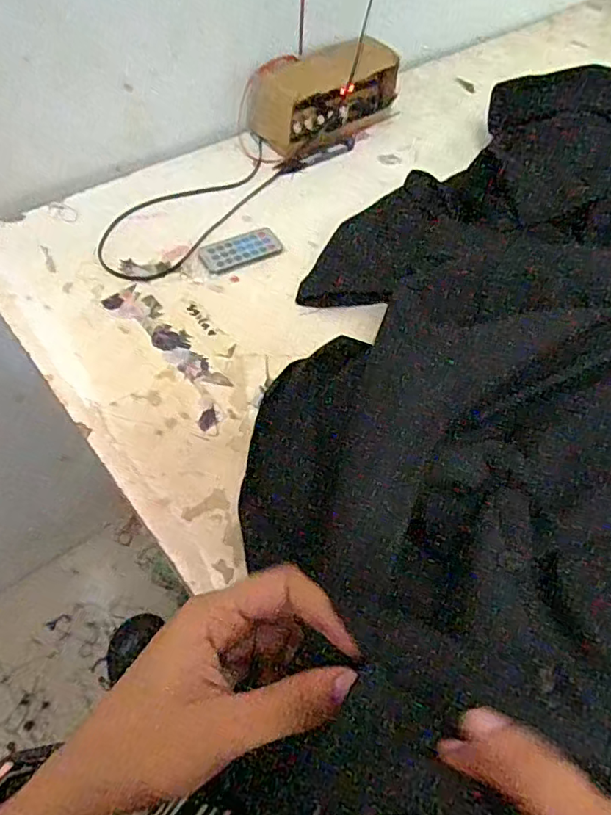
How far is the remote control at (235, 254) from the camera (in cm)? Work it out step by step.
Edges: (202, 263), (278, 238)
Actual span across the line of sight ≈ 8.6 cm
Apparent span = √((278 - 202)² + (263 - 238)²) = 80 px
Focal length ≈ 560 px
Distance from the camera = focal length × actual span / apparent span = 560 × 8.6 / 80 = 60.2 cm
